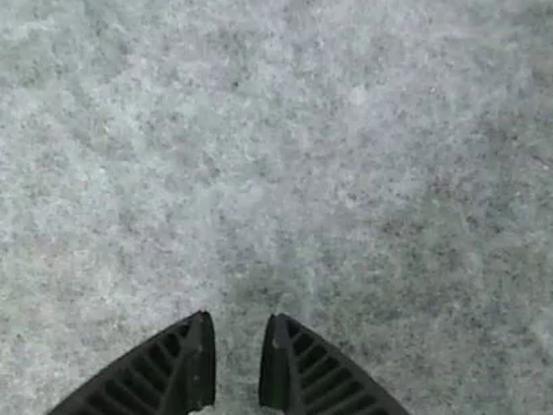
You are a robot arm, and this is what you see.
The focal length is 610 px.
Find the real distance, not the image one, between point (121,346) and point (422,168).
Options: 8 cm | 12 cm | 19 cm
8 cm
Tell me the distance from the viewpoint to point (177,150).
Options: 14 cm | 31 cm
14 cm
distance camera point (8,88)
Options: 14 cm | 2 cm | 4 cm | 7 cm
14 cm
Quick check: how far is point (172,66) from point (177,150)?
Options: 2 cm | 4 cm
2 cm
